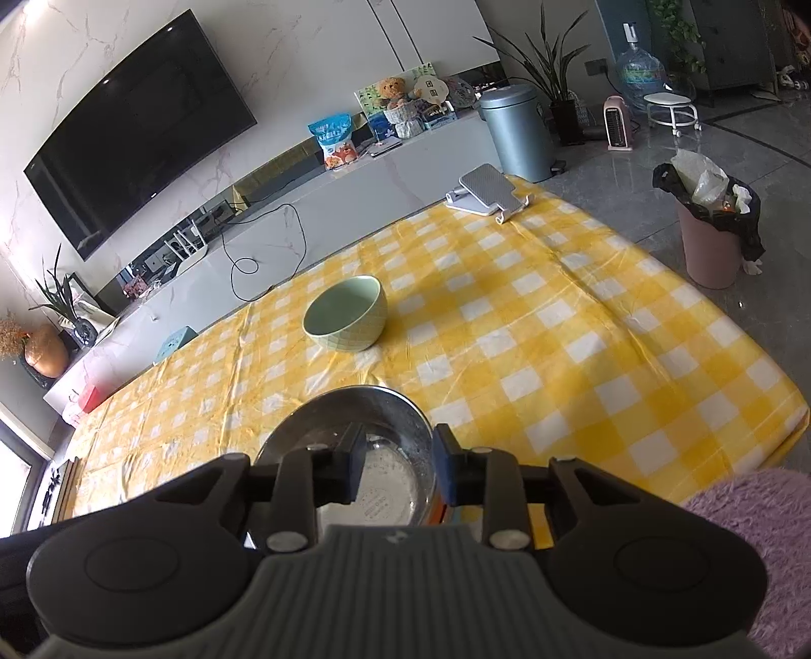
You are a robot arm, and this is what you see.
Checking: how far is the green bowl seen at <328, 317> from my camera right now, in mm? Roughly 425 mm
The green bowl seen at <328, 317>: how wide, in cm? Roughly 9 cm
